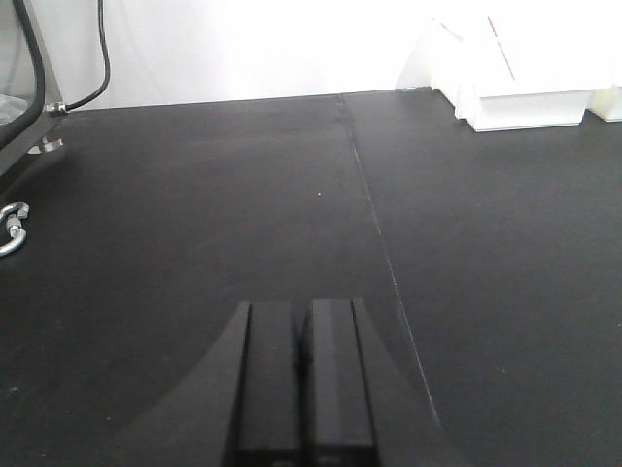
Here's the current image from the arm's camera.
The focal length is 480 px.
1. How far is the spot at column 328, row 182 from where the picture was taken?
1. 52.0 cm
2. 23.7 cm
1
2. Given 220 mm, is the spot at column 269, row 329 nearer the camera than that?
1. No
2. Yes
2
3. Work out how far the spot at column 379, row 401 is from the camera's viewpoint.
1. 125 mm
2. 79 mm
2
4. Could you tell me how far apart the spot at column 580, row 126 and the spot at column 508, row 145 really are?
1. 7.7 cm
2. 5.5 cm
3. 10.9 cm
3
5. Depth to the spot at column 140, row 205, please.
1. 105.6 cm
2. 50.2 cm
2
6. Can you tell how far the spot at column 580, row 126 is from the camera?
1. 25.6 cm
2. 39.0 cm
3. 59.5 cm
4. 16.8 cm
3
